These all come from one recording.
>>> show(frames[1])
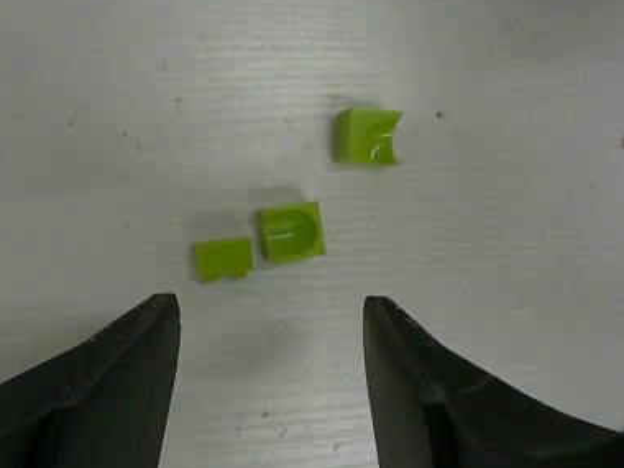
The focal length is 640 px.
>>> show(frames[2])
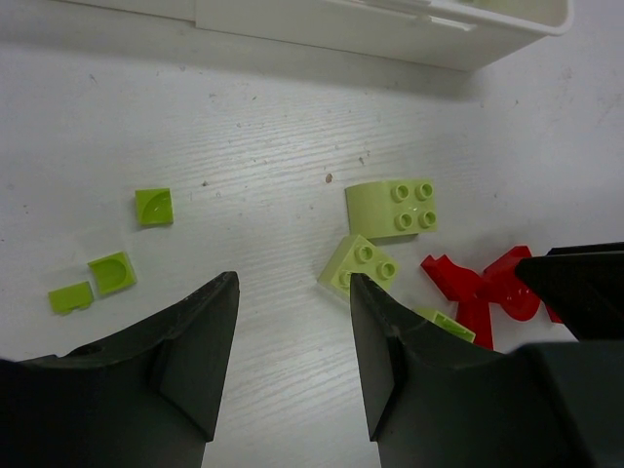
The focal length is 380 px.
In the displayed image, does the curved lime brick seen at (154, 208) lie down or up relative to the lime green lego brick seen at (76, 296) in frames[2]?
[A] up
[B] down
A
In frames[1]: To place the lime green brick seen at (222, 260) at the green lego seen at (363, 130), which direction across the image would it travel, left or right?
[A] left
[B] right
B
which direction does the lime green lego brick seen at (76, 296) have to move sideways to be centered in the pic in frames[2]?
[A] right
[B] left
A
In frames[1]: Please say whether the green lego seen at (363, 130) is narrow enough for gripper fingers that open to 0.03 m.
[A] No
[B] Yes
B
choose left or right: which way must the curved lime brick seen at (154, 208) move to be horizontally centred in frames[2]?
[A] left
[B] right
B
